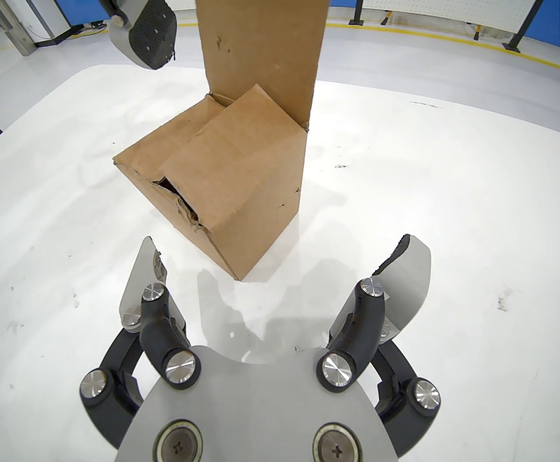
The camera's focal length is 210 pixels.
(1) Let me know the depth of the surface at column 261, row 109. (Unit: m)
Solution: 0.109
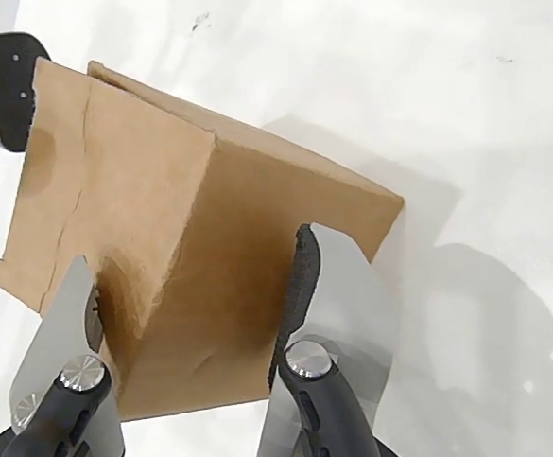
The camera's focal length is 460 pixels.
(2) Let me know the depth of the surface at column 242, row 230. (Unit: m)
Solution: 0.106
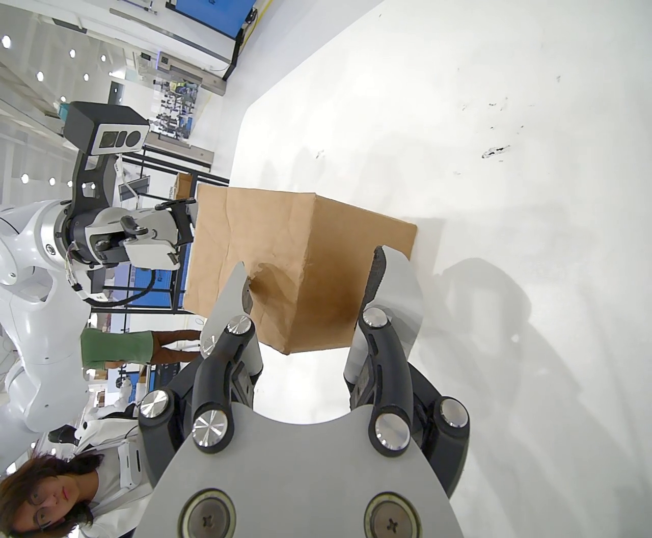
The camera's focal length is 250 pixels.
(3) Let me know the depth of the surface at column 289, row 21. (Unit: m)
Solution: 2.028
